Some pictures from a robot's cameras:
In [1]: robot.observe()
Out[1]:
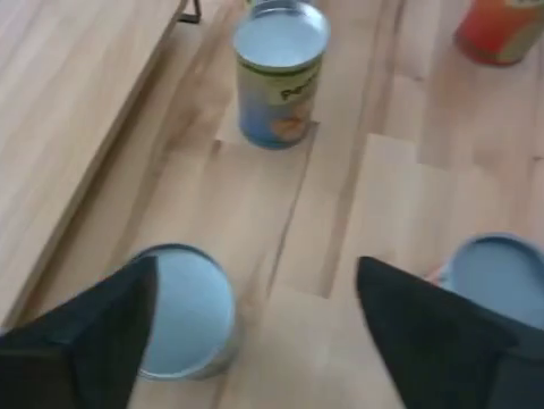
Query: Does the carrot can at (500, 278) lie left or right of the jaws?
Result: Right.
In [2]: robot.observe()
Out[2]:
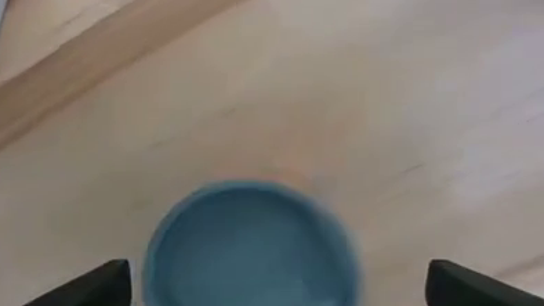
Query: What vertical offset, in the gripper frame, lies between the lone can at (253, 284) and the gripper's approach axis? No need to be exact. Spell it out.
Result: Down by three centimetres.
